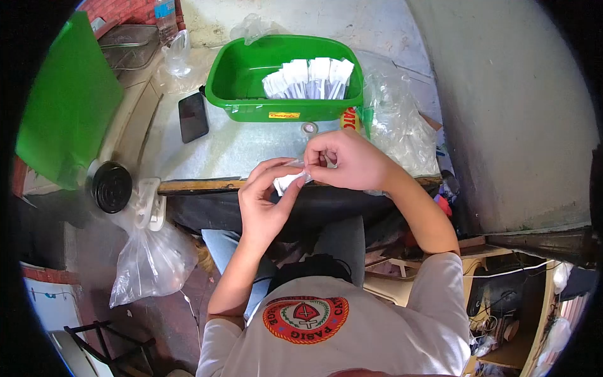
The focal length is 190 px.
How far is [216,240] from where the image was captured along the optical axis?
54.1 centimetres

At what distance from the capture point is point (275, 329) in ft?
0.768

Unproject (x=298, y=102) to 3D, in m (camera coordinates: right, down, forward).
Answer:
(-0.008, -0.179, 0.376)

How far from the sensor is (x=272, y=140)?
477mm

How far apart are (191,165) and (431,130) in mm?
683

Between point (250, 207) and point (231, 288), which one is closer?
point (250, 207)

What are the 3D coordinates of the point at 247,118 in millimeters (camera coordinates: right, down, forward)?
(-132, -171, 438)

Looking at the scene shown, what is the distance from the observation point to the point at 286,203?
0.858 ft

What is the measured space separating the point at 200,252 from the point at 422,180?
110.7 centimetres

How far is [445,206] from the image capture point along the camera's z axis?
0.995m

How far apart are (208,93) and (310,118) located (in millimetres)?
264

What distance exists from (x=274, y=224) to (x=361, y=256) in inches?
19.13

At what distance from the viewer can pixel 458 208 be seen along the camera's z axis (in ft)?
3.914

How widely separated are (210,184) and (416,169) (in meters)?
0.530

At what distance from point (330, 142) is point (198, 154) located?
0.368 meters

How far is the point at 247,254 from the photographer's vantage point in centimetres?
27.0

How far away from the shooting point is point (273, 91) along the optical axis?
47.5 centimetres

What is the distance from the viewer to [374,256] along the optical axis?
112.1 cm

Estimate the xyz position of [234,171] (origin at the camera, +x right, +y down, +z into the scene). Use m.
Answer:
(-0.160, -0.041, 0.441)
